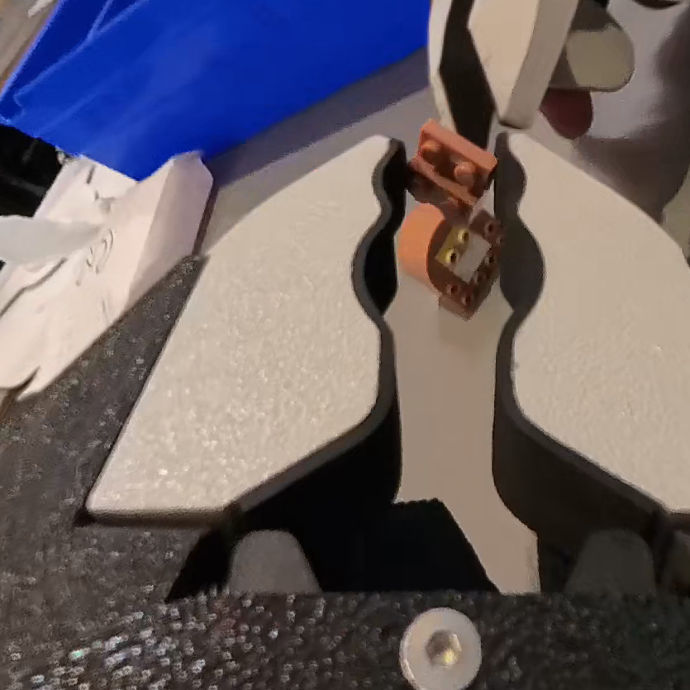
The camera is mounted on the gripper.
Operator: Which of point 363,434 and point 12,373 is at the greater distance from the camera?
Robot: Point 12,373.
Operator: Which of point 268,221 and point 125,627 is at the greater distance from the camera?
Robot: Point 268,221.
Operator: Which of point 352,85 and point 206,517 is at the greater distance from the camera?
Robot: Point 352,85.
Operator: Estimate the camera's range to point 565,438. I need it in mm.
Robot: 69 mm.
